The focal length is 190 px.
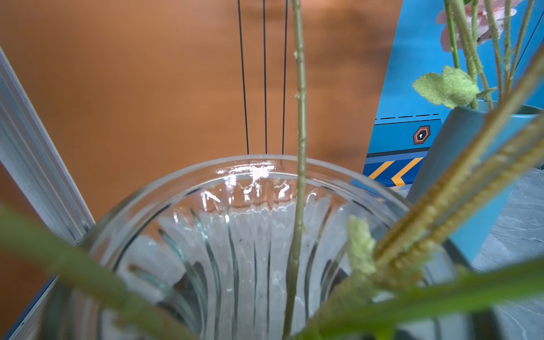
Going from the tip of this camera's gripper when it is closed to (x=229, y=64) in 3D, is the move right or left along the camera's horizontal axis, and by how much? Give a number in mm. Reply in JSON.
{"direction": "left", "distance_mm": 57}

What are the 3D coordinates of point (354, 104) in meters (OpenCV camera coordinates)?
(0.180, -0.116, 0.384)

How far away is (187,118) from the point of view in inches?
13.27

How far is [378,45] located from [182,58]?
13.35 inches

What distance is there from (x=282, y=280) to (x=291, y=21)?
0.34 m

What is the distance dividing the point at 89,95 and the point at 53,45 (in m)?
0.07

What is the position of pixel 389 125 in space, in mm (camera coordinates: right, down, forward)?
(277, -86, 422)

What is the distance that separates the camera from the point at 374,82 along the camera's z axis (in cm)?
37.2

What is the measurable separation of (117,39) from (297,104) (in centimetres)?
29.5

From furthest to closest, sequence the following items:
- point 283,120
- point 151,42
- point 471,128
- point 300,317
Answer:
point 283,120 → point 151,42 → point 471,128 → point 300,317

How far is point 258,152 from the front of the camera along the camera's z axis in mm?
390

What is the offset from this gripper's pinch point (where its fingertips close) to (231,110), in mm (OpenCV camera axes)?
(-60, -145, 250)

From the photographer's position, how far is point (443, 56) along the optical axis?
37.6 centimetres

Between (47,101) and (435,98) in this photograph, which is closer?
(435,98)

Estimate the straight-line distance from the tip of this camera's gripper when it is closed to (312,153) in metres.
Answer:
0.35

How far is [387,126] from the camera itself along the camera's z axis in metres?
0.42

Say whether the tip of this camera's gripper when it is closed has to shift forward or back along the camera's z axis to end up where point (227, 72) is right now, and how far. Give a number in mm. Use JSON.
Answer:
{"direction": "forward", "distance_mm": 223}

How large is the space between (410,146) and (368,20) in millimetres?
290

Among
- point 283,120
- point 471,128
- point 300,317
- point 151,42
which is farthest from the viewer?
point 283,120

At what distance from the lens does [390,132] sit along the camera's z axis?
43.1cm

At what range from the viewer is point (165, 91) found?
1.023ft

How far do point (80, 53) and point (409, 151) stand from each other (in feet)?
2.15

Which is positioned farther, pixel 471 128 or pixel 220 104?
pixel 220 104

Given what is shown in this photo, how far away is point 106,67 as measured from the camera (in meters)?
0.28

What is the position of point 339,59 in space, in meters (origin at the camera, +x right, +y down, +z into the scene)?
(0.133, -0.179, 0.341)

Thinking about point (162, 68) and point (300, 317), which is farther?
point (162, 68)

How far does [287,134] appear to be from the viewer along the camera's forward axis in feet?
1.26
